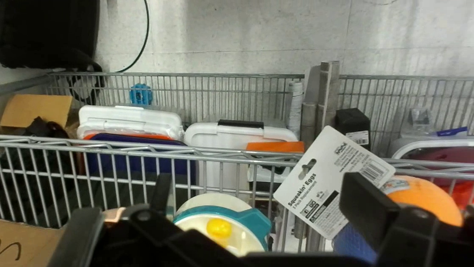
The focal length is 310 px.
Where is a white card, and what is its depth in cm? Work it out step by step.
Location: (307, 193)
Opposite edges: (305, 221), (361, 147)
Size in pixels = sqrt((361 - 305)^2 + (221 - 147)^2) = 93 px
True size: about 9.8 cm
Depth = focal length * true size / size in pixels = 310 * 9.8 / 93 = 32.7 cm
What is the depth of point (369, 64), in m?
0.928
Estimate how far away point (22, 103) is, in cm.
86.8
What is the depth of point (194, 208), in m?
0.342
